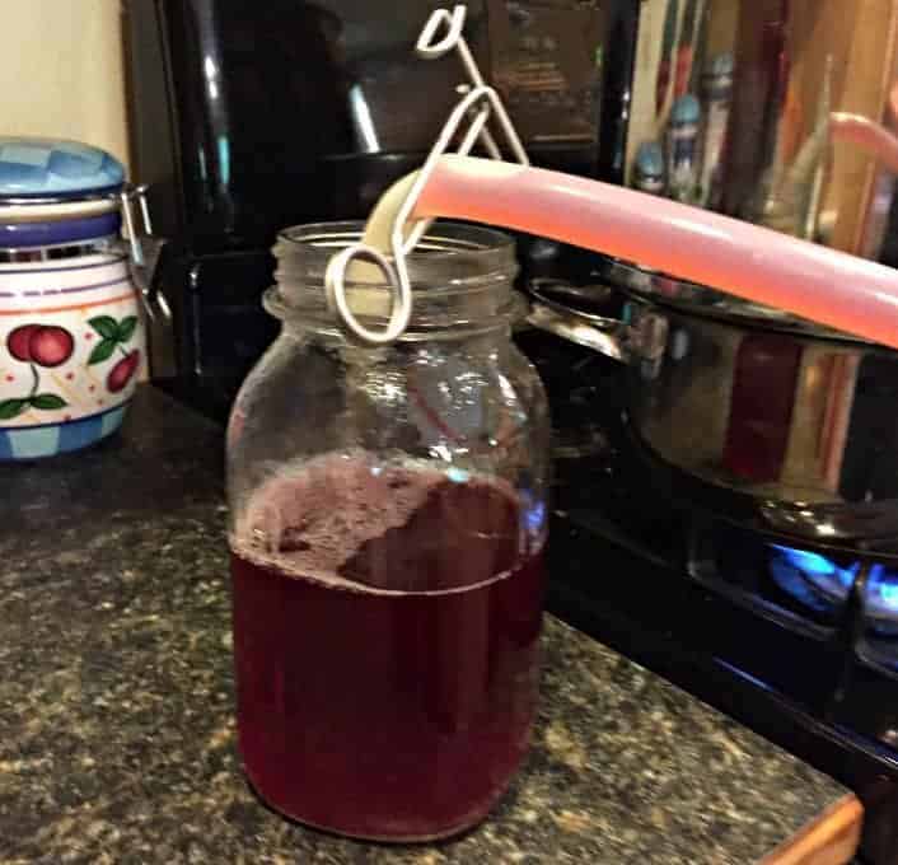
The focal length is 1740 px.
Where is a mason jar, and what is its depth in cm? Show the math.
Location: (391, 543)
Endpoints: (375, 838), (431, 228)
Apparent size = √((431 - 375)² + (838 - 228)²) = 613 px
Physical size ≈ 18.5 cm
Depth = focal length × physical size / apparent size = 1740 × 18.5 / 613 = 52.5 cm
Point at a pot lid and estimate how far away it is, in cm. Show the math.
Location: (706, 299)
Endpoints: (597, 269), (861, 340)
Apparent size = √((861 - 597)² + (340 - 269)²) = 273 px
Physical size ≈ 10.1 cm
Depth = focal length × physical size / apparent size = 1740 × 10.1 / 273 = 64.4 cm
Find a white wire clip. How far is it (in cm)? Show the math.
Location: (408, 239)
Endpoints: (360, 339), (467, 10)
Apparent size = √((467 - 360)² + (339 - 10)²) = 346 px
Physical size ≈ 10.1 cm
Depth = focal length × physical size / apparent size = 1740 × 10.1 / 346 = 50.8 cm
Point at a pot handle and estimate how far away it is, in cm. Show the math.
Location: (595, 325)
Endpoints: (529, 291), (663, 350)
Apparent size = √((663 - 529)² + (350 - 291)²) = 146 px
Physical size ≈ 5.8 cm
Depth = focal length × physical size / apparent size = 1740 × 5.8 / 146 = 69.1 cm
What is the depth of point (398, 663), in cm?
50.6
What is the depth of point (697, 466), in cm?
66.2
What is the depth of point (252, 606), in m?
0.524
